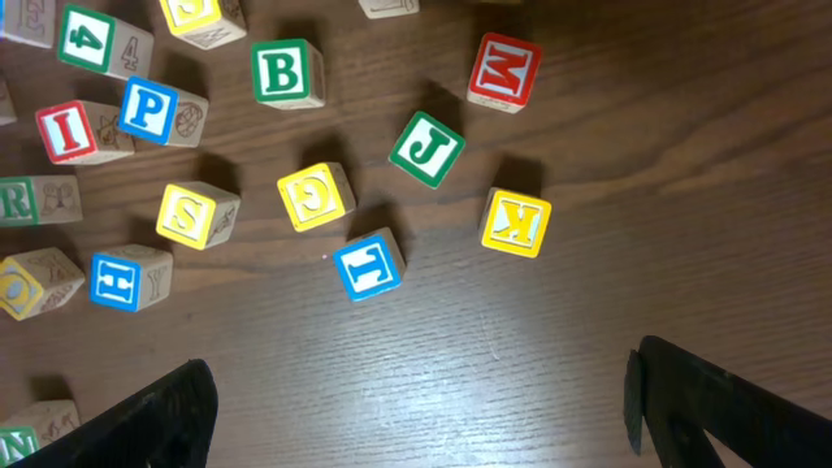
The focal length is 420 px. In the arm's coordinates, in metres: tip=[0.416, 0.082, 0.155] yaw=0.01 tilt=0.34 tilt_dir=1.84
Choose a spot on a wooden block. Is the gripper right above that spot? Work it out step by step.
Wooden block: at (42, 278)
Going straight down, the gripper lands at: (437, 262)
Offset right in the image ≈ -0.237 m
Offset up in the image ≈ -0.011 m
Image right, in the arm's axes = (cos(yaw), sin(yaw)) = (cos(0.01), sin(0.01)) = (1.000, 0.010)
Image up, in the arm's axes = (-sin(yaw), cos(yaw)) = (-0.010, 1.000)
Move = offset right · image right + offset up · image up = -0.237 · (1.000, 0.010) + (-0.011) · (-0.010, 1.000) = (-0.237, -0.013) m
Goal = tip + move = (0.416, 0.082) + (-0.237, -0.013) = (0.179, 0.069) m
Distance to move = √((-0.237)² + (-0.013)²) = 0.237 m
Lined up (within 0.02 m)? 0.237 ≥ 0.02, so no
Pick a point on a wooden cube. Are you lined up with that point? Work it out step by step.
Wooden cube: at (206, 21)
Going straight down, the gripper lands at: (437, 262)
Offset right in the image ≈ -0.121 m
Offset up in the image ≈ 0.130 m
Image right, in the arm's axes = (cos(yaw), sin(yaw)) = (cos(0.01), sin(0.01)) = (1.000, 0.010)
Image up, in the arm's axes = (-sin(yaw), cos(yaw)) = (-0.010, 1.000)
Move = offset right · image right + offset up · image up = -0.121 · (1.000, 0.010) + 0.130 · (-0.010, 1.000) = (-0.122, 0.129) m
Goal = tip + move = (0.416, 0.082) + (-0.122, 0.129) = (0.294, 0.211) m
Distance to move = √((-0.122)² + 0.129²) = 0.178 m
Lined up (within 0.02 m)? 0.178 ≥ 0.02, so no
